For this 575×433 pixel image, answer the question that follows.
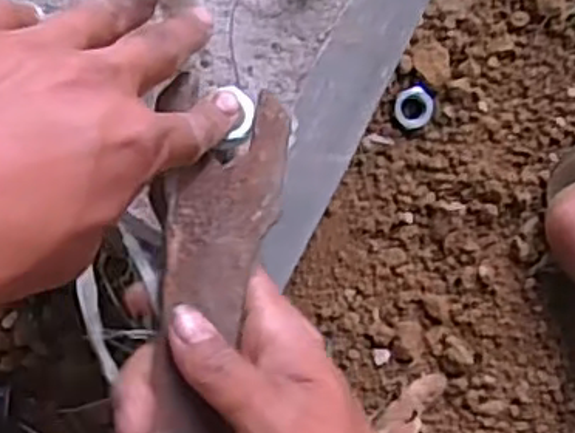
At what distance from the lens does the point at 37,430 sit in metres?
0.50

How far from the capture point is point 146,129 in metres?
0.28

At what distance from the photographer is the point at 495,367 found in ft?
1.74

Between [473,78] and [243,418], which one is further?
[473,78]

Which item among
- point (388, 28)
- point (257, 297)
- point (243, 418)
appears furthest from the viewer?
point (388, 28)

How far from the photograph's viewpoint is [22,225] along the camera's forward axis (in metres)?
0.24

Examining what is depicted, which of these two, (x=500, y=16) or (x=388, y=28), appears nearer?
(x=388, y=28)

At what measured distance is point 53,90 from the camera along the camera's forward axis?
0.26 metres

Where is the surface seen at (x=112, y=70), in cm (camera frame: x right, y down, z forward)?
(-5.7, -4.7, 28.4)

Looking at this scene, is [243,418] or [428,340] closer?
[243,418]

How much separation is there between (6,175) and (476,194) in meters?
0.36

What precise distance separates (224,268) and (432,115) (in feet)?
0.76

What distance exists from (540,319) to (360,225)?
129mm

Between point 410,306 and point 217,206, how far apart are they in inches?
8.20

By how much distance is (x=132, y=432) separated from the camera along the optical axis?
1.105 feet

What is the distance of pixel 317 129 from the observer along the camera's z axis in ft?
1.39

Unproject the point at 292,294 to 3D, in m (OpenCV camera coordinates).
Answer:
(0.003, 0.046, 0.505)

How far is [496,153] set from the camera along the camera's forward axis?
1.809ft

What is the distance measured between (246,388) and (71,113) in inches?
4.82

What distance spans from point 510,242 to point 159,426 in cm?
27.6

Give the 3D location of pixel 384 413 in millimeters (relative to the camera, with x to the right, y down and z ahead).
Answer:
(59, 121, 524)

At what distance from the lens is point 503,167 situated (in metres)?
0.55

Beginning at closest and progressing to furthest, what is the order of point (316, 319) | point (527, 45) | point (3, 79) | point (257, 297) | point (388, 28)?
point (3, 79)
point (257, 297)
point (388, 28)
point (316, 319)
point (527, 45)
